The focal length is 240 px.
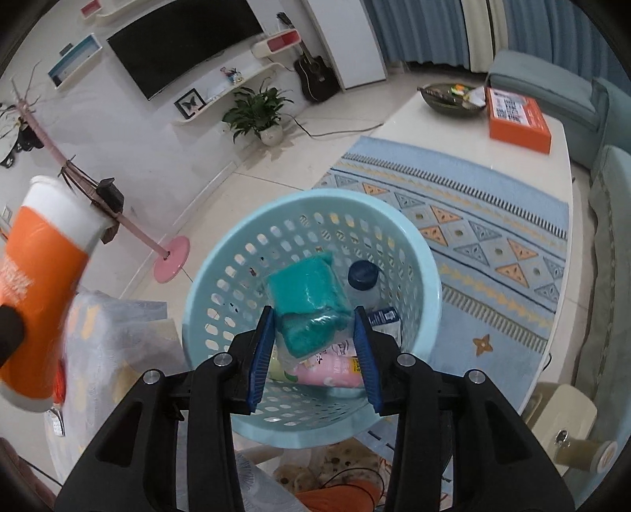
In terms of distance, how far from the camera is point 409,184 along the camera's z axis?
572 mm

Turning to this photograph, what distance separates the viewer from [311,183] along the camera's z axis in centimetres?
134.9

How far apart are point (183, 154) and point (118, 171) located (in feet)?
1.63

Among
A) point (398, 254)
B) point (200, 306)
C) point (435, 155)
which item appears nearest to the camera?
point (398, 254)

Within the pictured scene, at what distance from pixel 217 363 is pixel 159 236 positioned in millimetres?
1863

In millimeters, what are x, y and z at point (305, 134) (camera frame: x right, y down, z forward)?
(-80, -937, 1717)

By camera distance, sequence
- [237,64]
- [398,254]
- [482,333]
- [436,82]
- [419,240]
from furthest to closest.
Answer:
1. [436,82]
2. [237,64]
3. [482,333]
4. [398,254]
5. [419,240]

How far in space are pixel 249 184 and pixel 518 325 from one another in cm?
164.6

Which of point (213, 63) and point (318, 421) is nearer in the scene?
point (318, 421)

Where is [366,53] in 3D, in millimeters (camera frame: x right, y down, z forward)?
(471, -1863, 1622)

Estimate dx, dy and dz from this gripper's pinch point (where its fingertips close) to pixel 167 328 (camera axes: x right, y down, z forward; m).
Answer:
(-0.151, 0.037, 0.076)

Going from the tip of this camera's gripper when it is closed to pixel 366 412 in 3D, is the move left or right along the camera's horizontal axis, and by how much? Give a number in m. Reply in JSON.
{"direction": "right", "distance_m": 0.034}

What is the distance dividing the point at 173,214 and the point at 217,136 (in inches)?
26.48

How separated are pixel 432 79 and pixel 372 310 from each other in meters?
2.44

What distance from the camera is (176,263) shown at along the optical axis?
1.39 meters

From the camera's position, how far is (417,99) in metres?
0.79

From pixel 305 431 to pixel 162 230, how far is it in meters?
1.83

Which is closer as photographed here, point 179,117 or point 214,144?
point 179,117

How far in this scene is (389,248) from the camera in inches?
10.12

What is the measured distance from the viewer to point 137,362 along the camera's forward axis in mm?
151

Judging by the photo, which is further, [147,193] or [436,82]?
[436,82]

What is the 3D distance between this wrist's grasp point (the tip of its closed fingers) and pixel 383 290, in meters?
0.23

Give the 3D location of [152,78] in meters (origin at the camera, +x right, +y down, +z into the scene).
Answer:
(-1.039, -1.134, 0.964)

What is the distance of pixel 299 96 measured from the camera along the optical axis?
6.278 feet

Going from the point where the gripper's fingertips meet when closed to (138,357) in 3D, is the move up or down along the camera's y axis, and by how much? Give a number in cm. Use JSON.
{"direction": "down", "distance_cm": 5.3}

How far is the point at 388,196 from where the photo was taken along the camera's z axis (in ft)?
1.89

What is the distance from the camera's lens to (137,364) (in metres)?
0.15
